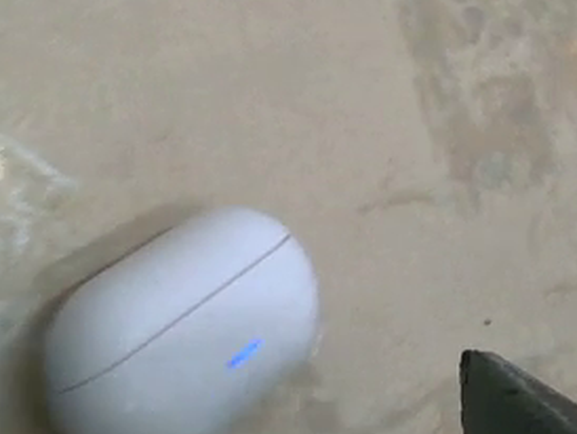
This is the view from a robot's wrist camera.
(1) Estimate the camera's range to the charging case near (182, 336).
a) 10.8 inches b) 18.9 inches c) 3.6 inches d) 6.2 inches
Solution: d) 6.2 inches
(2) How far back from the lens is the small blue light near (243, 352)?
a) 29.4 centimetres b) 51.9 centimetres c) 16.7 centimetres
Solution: c) 16.7 centimetres
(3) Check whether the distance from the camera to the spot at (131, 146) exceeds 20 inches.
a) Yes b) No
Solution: b) No
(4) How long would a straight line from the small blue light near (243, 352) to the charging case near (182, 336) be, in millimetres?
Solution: 15 millimetres
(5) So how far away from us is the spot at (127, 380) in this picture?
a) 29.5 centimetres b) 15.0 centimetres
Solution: b) 15.0 centimetres
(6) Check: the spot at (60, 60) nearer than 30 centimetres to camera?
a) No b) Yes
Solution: b) Yes
